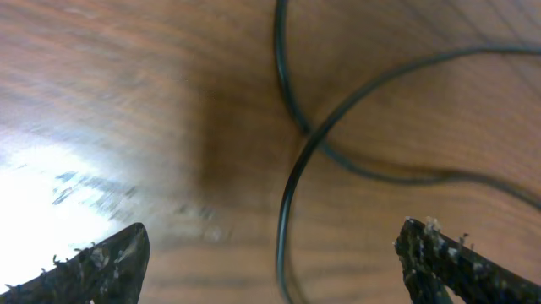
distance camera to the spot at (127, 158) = 130 mm
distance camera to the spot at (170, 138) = 133 mm
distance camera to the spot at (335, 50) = 144 mm
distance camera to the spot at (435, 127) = 171 mm
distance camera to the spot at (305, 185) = 157 mm
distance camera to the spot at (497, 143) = 187 mm
